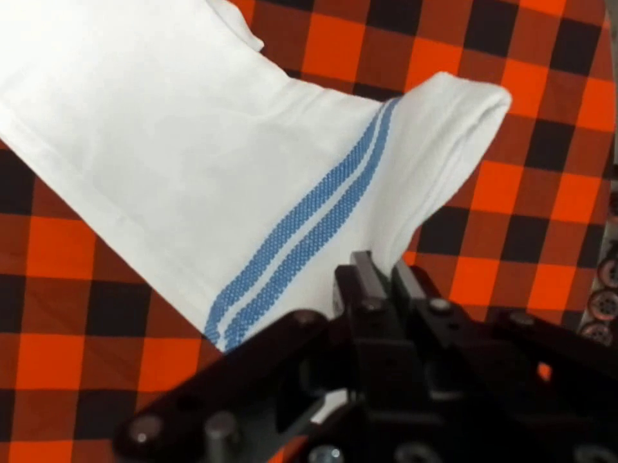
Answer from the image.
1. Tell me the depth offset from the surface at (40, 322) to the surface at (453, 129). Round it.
about -15 centimetres
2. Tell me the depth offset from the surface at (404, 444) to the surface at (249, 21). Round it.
about 24 centimetres
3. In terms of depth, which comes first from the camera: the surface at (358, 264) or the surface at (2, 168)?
the surface at (358, 264)
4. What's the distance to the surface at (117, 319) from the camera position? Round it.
about 33 centimetres
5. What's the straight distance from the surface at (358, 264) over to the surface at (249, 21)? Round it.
about 22 centimetres
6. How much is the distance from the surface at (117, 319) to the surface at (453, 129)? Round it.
about 27 centimetres
